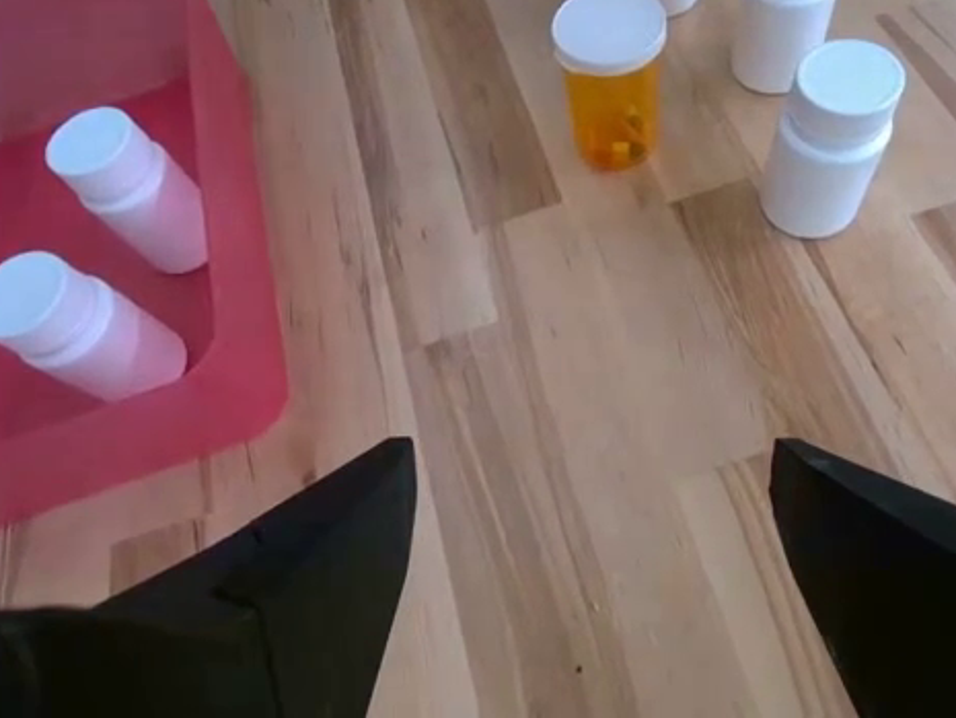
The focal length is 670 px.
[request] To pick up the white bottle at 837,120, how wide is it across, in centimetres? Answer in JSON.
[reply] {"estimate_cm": 3.8}
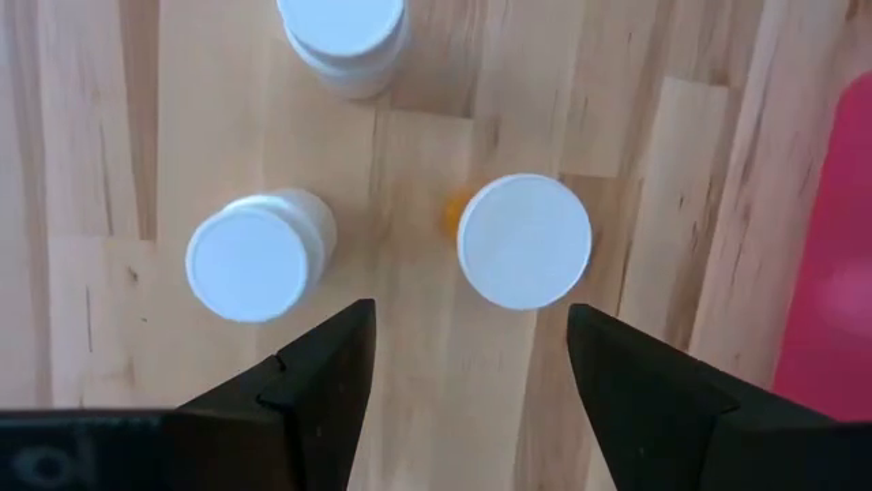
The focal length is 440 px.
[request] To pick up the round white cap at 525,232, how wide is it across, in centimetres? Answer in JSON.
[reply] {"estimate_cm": 4.5}
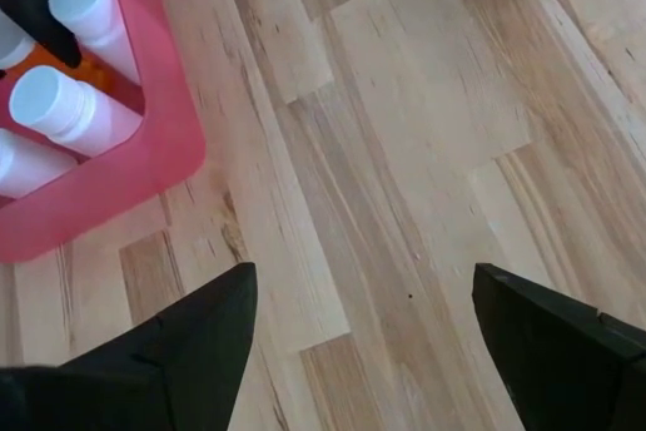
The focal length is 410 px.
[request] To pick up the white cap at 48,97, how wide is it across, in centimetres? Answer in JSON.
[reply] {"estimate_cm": 3.7}
